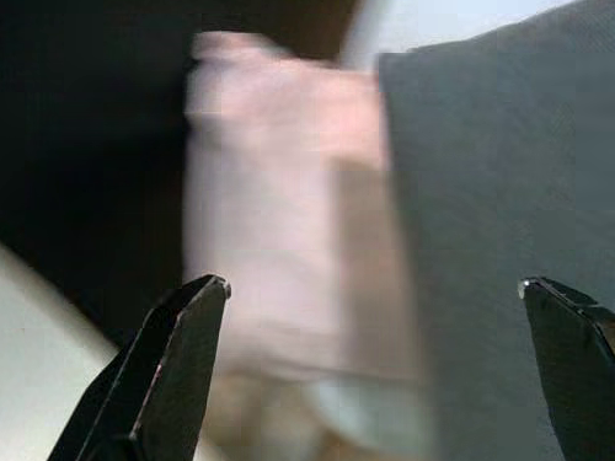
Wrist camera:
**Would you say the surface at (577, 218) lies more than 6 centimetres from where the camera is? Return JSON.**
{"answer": true}

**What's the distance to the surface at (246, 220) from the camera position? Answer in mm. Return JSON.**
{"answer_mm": 408}

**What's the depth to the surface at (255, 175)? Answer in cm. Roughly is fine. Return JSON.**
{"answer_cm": 42}

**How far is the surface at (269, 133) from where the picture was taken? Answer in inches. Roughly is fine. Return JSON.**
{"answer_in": 17}

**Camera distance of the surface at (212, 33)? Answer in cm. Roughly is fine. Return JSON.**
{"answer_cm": 48}

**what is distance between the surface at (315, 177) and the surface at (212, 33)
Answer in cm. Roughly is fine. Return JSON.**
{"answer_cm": 19}

